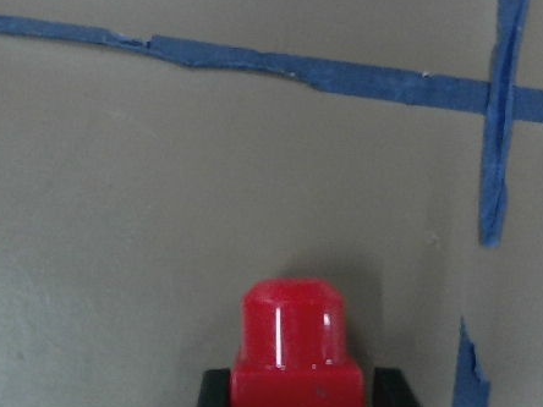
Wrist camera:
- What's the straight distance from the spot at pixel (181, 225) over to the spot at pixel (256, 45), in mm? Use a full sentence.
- The real-world distance between the spot at pixel (181, 225) and the spot at pixel (256, 45) is approximately 58 mm.
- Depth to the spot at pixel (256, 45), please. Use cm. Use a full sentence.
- The camera is separated from the spot at pixel (256, 45) by 17.0 cm.
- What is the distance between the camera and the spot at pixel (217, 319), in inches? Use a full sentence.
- From the lens, the spot at pixel (217, 319) is about 6.5 in away.
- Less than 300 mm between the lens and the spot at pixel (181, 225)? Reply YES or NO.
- YES
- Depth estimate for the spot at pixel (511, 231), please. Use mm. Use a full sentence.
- The camera sees the spot at pixel (511, 231) at a depth of 168 mm.
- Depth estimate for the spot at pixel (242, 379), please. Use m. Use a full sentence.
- The distance from the camera to the spot at pixel (242, 379) is 0.131 m.
